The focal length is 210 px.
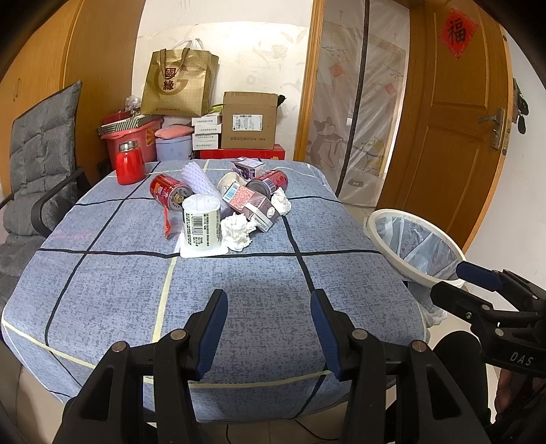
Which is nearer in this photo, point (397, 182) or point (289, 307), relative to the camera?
point (289, 307)

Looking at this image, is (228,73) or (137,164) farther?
(228,73)

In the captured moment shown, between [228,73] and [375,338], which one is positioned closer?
[375,338]

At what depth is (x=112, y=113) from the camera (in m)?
0.649

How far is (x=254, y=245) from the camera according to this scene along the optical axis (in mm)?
279

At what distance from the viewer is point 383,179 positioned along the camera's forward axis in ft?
4.943

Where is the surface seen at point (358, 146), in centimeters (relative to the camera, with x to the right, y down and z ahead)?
(64.0, -67.4, 133.8)

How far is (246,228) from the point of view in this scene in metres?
0.262

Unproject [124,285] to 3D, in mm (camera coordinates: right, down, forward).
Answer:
(-166, 53, 193)

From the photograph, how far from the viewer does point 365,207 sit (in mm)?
1652

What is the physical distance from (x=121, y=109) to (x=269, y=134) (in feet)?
2.561

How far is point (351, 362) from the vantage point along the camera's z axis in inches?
2.54

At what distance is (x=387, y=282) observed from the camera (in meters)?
0.240

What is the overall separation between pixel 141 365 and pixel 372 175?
1756 millimetres

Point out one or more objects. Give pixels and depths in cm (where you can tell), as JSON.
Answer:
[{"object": "grey chair", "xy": [38, 164]}, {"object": "white foam net", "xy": [200, 179]}, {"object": "white labelled cup", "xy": [201, 221], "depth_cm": 22.8}, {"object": "paper bag", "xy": [179, 84], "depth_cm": 61.8}, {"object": "milk carton", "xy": [249, 202], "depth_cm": 27.5}, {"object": "red jar", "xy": [129, 163], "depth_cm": 40.2}]

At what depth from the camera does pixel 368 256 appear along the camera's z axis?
274mm

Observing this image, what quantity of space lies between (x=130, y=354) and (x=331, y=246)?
0.888 feet

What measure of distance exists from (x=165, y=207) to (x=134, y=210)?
0.288 feet
